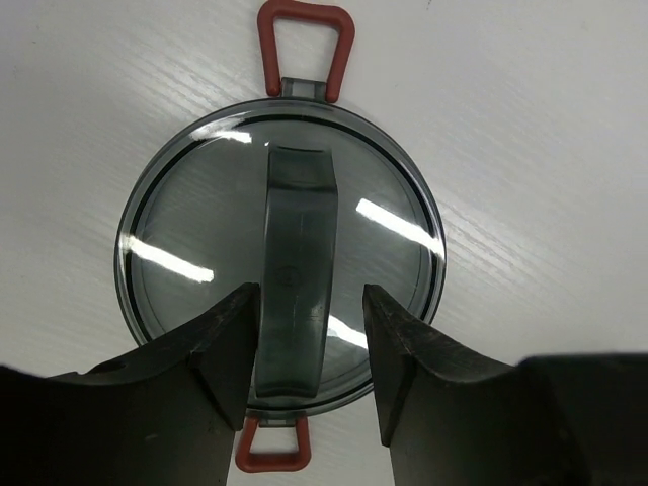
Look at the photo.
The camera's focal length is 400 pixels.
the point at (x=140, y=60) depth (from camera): 153 mm
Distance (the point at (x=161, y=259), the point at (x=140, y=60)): 81 mm
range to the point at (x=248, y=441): 199 mm
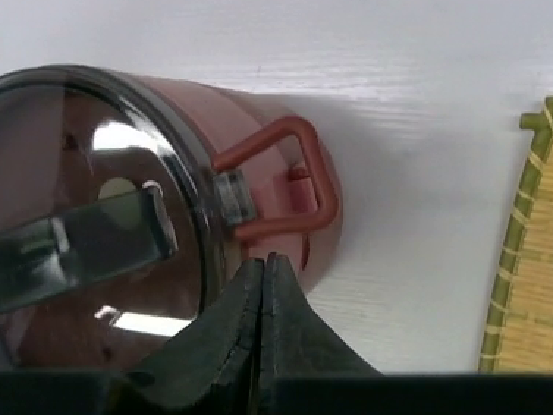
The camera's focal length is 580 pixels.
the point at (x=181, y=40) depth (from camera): 381 mm
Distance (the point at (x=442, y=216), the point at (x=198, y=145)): 187 mm
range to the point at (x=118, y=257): 181 mm
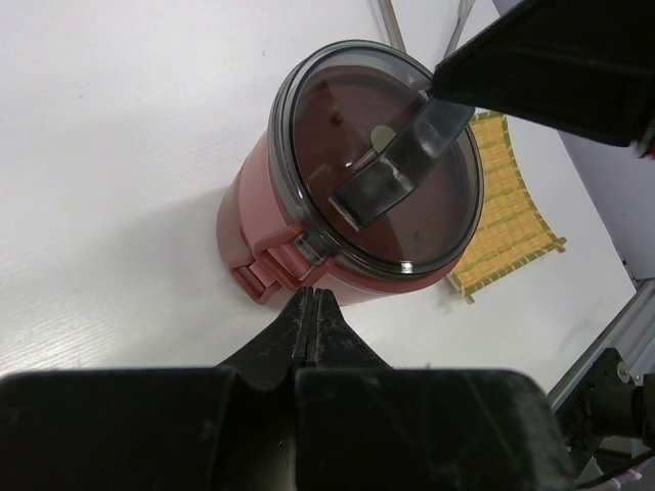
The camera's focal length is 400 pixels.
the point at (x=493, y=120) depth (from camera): 543 mm
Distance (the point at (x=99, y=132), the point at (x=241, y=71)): 150 mm
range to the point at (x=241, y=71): 400 mm
